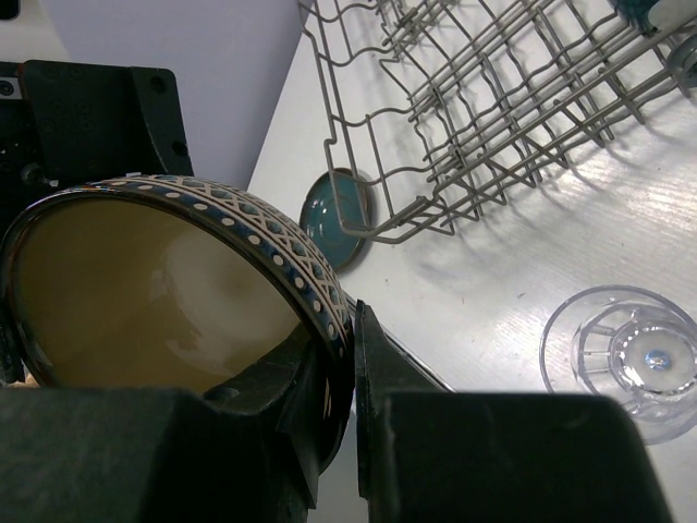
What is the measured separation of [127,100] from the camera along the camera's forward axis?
0.670 ft

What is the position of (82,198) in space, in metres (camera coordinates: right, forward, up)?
(-0.071, 0.110, 0.016)

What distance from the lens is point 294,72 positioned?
0.71 meters

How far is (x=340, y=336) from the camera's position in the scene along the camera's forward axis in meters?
0.11

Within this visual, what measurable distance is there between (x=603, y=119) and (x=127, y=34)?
2.078 feet

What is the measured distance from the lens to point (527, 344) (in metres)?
0.36

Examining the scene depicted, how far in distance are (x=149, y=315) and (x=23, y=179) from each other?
0.09 meters

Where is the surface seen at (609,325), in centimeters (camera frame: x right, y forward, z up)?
(18.6, 31.3, -4.8)

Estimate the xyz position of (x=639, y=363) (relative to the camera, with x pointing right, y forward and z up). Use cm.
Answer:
(19.7, 29.5, -7.2)

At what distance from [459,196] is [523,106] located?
3.93 inches

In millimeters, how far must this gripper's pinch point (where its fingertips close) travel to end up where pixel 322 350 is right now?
44

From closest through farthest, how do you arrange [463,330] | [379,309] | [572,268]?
[572,268] < [463,330] < [379,309]

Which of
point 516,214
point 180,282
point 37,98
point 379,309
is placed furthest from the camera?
point 379,309

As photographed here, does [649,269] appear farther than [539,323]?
No

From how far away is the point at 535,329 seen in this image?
35.4cm

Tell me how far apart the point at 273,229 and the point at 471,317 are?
12.70 inches

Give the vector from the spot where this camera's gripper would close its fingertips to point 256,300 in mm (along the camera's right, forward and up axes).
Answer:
(-30, 2, 4)

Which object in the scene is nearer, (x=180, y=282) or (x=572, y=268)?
(x=180, y=282)

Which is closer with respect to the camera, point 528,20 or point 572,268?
point 572,268

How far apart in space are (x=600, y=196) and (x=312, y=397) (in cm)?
32.8

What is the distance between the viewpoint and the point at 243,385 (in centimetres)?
7.8

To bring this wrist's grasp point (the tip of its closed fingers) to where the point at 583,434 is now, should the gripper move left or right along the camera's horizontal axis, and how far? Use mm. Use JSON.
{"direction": "right", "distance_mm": 22}

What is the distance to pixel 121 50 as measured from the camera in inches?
24.25

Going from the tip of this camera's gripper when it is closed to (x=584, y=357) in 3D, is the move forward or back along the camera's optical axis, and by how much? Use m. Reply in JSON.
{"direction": "forward", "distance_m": 0.173}

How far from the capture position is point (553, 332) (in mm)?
342

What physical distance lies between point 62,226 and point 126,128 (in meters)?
0.10

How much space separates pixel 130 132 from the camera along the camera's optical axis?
20.7 centimetres
